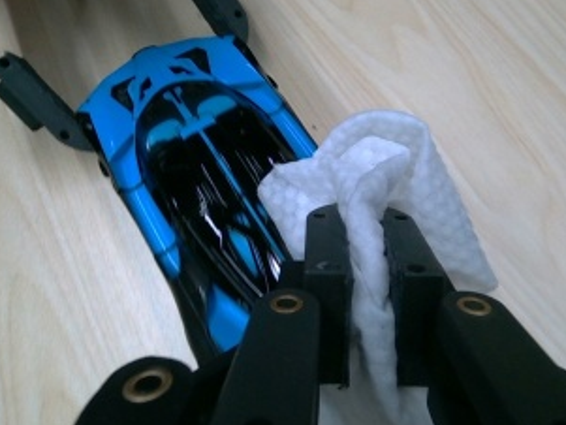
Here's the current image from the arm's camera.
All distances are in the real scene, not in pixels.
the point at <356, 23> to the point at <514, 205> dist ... 0.107 m.
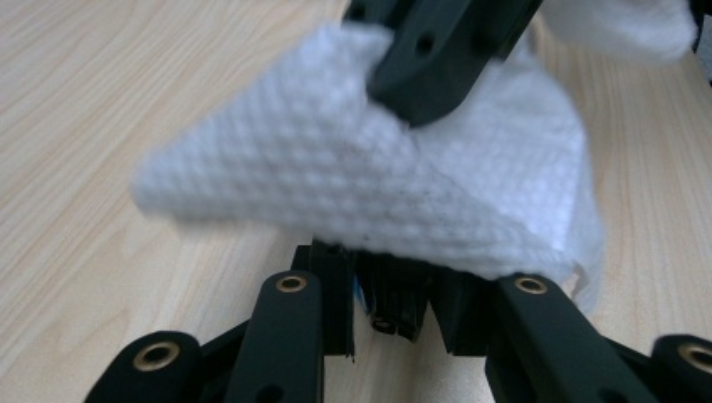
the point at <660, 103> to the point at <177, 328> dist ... 0.245 m.
